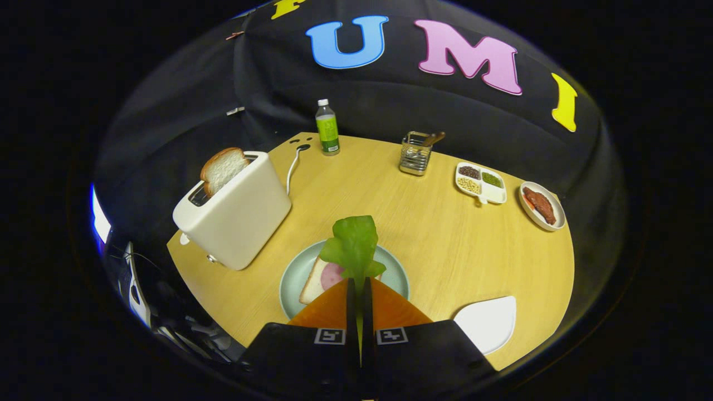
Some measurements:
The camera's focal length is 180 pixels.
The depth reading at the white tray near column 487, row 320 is 19 cm.
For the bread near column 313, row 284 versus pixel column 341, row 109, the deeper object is pixel column 341, row 109.
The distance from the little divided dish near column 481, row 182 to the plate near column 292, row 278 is 51 cm.
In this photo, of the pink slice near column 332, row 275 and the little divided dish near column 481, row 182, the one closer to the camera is the pink slice.
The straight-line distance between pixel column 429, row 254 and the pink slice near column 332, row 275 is 18 cm.
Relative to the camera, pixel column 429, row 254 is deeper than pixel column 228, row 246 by 7 cm.
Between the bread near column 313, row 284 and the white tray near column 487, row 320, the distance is 30 cm.
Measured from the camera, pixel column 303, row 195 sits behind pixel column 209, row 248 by 24 cm.
